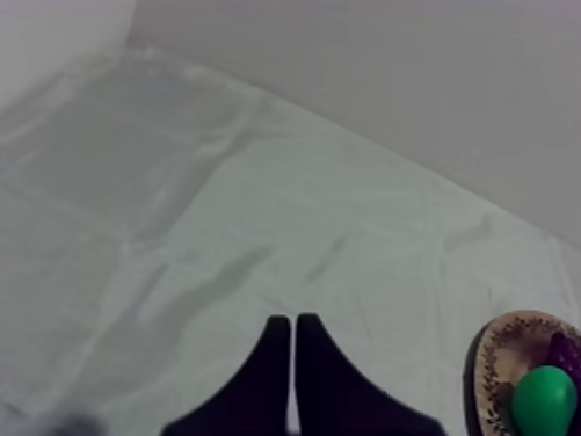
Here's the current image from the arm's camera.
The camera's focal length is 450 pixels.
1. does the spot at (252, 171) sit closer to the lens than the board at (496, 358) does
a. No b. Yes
a
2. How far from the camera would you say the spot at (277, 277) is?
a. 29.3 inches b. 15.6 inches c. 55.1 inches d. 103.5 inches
b
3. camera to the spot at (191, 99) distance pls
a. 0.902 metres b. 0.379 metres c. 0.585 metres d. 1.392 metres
c
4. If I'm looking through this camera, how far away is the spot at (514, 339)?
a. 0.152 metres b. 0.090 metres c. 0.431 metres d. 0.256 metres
c
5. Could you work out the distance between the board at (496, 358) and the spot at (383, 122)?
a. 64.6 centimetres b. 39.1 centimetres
b
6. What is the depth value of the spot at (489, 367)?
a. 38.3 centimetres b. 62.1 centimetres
a
